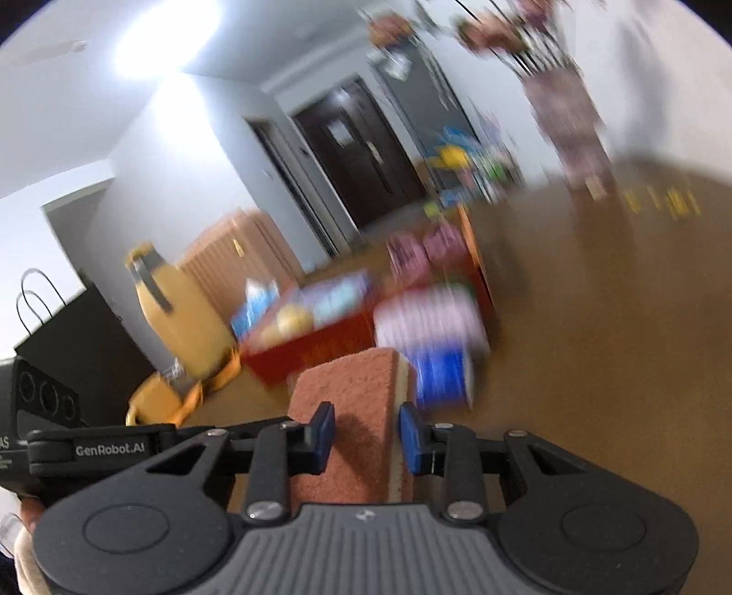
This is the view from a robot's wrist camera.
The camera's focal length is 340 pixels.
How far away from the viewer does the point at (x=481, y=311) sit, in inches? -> 13.0 in.
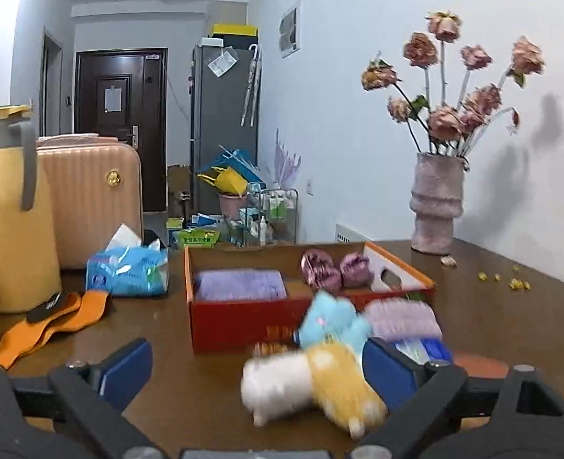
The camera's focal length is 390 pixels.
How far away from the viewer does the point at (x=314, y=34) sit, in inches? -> 79.1 in.
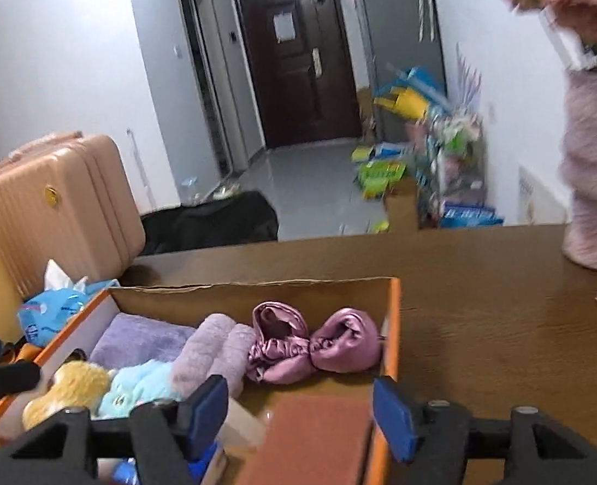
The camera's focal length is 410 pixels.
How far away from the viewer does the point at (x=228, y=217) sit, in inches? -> 47.6 in.
